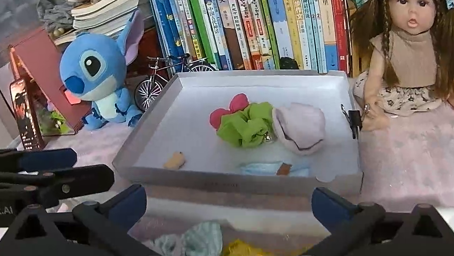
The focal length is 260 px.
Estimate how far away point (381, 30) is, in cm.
30.4
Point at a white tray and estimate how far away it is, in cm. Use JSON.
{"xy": [150, 129], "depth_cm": 39.5}
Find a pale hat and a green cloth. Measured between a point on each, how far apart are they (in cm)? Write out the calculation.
Pale hat: pixel (300, 125), depth: about 29.4 cm
Green cloth: pixel (247, 125), depth: about 30.8 cm
Gap in the image plane: about 6.0 cm
Depth gap = 30.8 - 29.4 = 1.4 cm
Total distance = sqrt(gap in the image plane^2 + depth gap^2) = sqrt(6.0^2 + 1.4^2) = 6.2 cm
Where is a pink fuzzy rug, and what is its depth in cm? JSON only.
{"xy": [421, 167], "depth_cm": 23.9}
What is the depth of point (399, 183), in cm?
23.4
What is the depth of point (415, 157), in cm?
25.3
